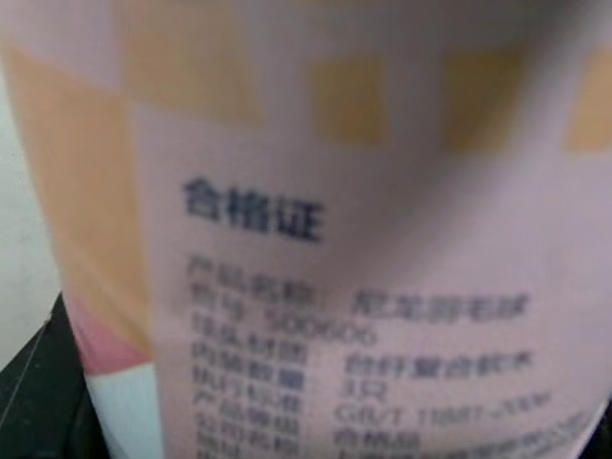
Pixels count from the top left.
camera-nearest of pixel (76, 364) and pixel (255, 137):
pixel (255, 137)
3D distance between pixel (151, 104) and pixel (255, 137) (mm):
8
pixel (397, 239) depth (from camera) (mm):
46
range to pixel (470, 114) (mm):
42
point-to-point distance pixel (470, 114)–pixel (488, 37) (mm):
5
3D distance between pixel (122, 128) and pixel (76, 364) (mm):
32
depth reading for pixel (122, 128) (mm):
46
